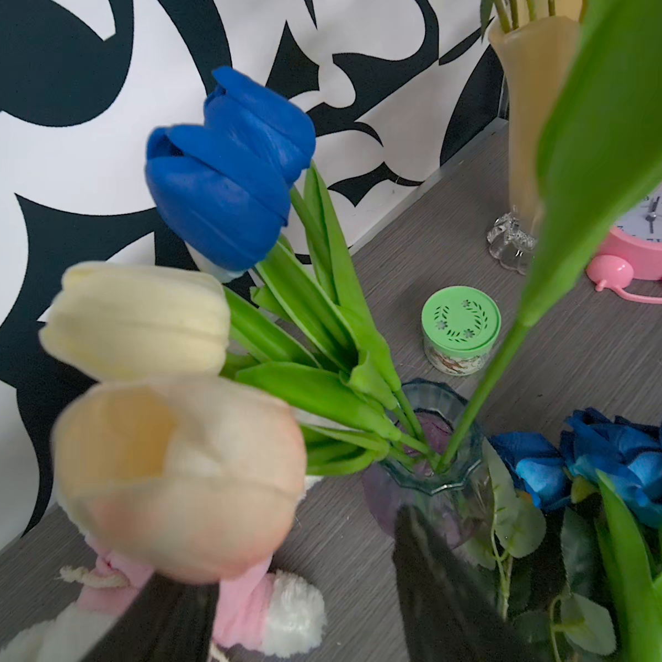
You're trying to reach the plush toy seen at [278, 613]. Move left or right? Return JSON. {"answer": "left"}
Report the plush toy seen at [278, 613]'s offset above or below the gripper's aim line in the tool frame. In cm, please. Return JSON. Count up as positive. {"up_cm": -20.1}
